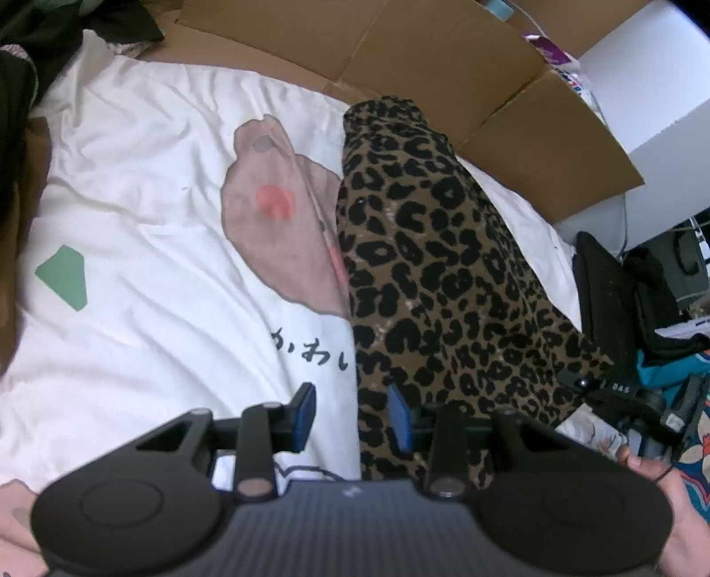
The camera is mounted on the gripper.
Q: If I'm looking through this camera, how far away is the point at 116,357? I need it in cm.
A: 18.0 cm.
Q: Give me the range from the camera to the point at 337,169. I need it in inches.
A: 13.3 in, roughly.
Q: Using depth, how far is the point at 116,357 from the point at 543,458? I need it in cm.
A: Roughly 23.4 cm in a straight line.
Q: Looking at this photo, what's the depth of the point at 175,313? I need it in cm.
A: Looks like 21.1 cm.
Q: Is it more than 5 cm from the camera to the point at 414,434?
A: Yes
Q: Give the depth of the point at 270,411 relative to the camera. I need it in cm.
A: Close to 10.1 cm.
